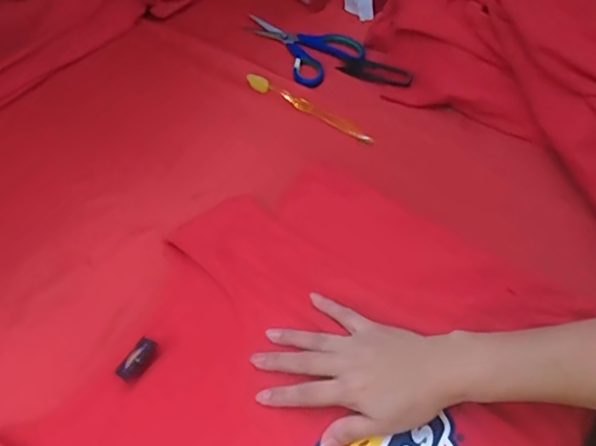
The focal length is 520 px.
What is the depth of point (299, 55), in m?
0.687
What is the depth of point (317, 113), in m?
0.622
